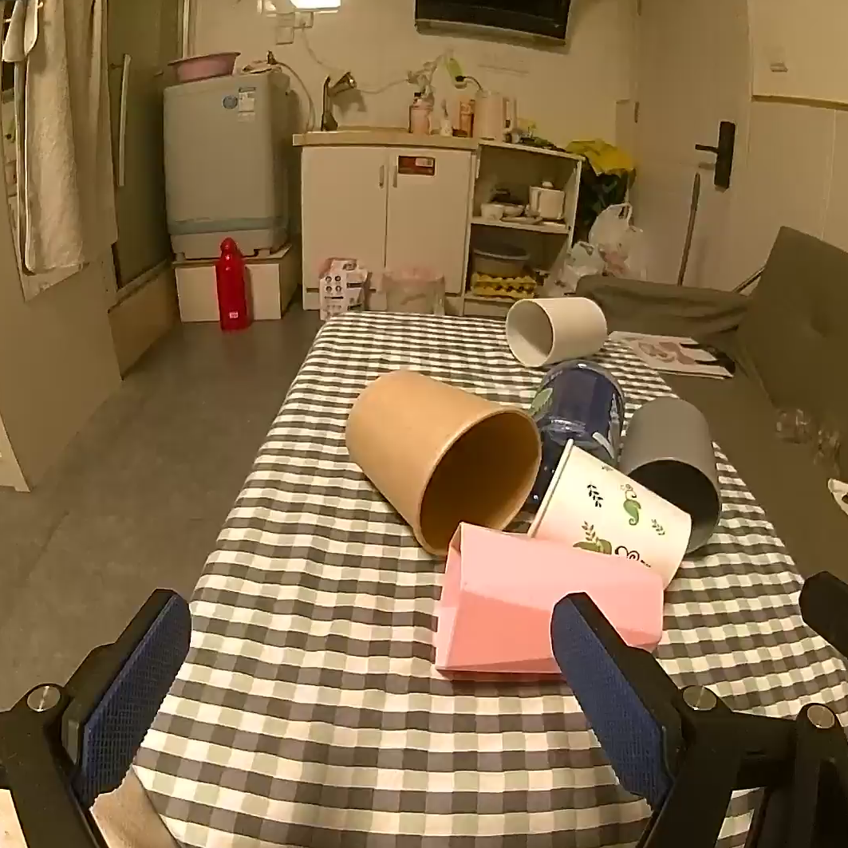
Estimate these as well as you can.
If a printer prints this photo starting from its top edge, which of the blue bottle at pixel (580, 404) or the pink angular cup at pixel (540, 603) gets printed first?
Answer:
The blue bottle.
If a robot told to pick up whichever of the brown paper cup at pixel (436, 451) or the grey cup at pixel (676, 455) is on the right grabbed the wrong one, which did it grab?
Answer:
The brown paper cup.
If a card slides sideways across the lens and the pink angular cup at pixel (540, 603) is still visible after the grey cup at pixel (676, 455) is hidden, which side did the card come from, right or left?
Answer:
Right.
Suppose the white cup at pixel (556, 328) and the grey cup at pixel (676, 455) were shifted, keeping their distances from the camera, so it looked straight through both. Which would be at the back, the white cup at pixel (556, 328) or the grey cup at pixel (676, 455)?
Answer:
The white cup.
